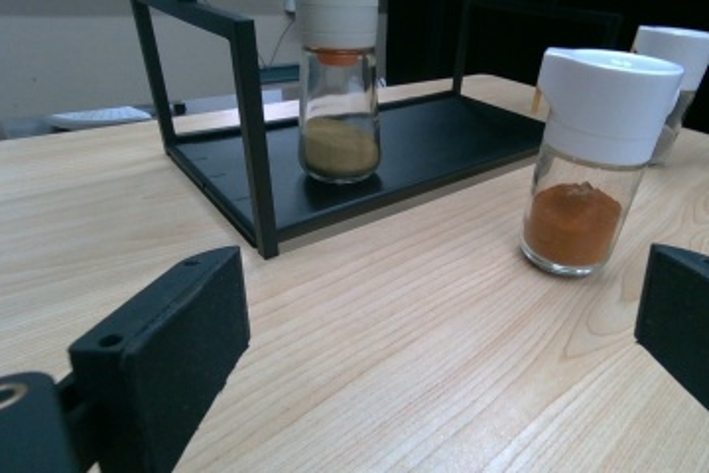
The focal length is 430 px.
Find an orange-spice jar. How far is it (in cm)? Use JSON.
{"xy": [581, 168], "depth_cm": 24.9}
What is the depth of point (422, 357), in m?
0.23
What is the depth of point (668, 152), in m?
0.47
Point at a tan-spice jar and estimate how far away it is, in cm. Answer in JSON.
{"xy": [339, 93], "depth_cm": 32.1}
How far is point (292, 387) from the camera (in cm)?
20.5
